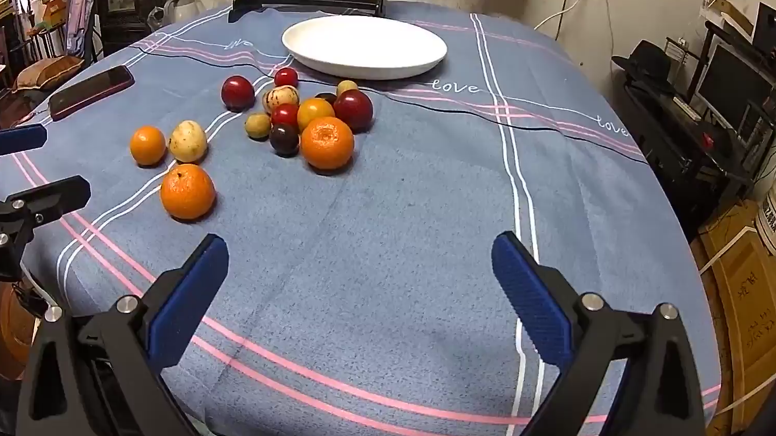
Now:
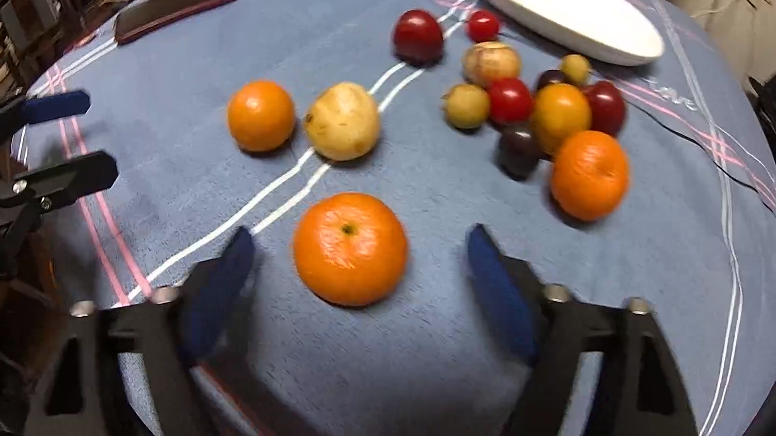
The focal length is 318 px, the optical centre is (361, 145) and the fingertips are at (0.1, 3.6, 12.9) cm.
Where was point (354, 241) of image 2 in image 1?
[183, 179]
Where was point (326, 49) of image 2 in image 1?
[189, 108]
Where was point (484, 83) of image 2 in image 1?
[271, 110]
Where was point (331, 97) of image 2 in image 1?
[179, 128]
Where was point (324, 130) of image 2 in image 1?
[176, 144]
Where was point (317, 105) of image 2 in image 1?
[173, 134]
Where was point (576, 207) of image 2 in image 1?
[316, 161]
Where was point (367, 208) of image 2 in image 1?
[189, 168]
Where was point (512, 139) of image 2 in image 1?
[274, 134]
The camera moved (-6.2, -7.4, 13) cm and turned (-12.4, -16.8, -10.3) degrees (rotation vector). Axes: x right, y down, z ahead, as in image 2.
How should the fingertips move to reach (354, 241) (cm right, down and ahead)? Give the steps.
In image 1: (183, 179)
Lens distortion: large, but it mostly cancels out here
With the camera's turn undone = (183, 179) rotated by (12.4, 16.8, 10.3) degrees = (293, 88)
Shift in y = 88 - 241 = -153 px
Pixels from centre = 88 - 145 = -57 px
Depth = (focal length * move down - pixels from centre * move ahead) / shift = (318 * (-7.4) - (-57) * 13) / (-153) = (-2353.2 - (-741)) / (-153) = -1612.2 / (-153) = 10.5 cm
Right of the camera = (x - centre x) * depth / focal length = (354 - 361) * 10.5 / 318 = -0.2 cm
Down from the camera = (y - centre y) * depth / focal length = (241 - 145) * 10.5 / 318 = 3.2 cm
Offset = (right, down, depth) - fingertips = (-0.2, 3.2, 10.5) - (0.1, 3.6, 12.9) = (-0.3, -0.4, -2.4) cm
Would closing now pinch that exact spot? yes
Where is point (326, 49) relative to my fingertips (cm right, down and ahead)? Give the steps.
In image 1: (189, 108)
Lens distortion: too large to triangulate
Estimated depth ~ 23.1 cm
Right of the camera ~ -2.7 cm
Down from the camera ~ -7.2 cm
Offset = (right, down, depth) - fingertips = (-2.7, -7.2, 23.1) - (0.1, 3.6, 12.9) = (-2.8, -10.8, 10.2) cm
Would closing now pinch that exact spot? no
